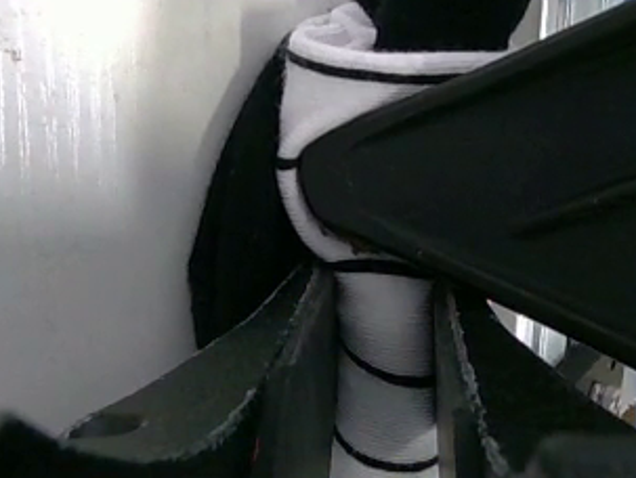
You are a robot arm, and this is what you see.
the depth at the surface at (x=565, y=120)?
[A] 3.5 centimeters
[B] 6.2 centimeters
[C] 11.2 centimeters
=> C
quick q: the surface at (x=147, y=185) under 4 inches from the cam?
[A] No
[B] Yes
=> A
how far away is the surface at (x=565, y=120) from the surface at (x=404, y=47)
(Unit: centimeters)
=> 3.0 centimeters
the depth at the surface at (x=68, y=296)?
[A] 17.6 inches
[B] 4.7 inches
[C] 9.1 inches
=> B
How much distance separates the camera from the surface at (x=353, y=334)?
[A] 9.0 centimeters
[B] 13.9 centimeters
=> B
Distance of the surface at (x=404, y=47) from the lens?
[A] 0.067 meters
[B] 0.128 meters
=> B
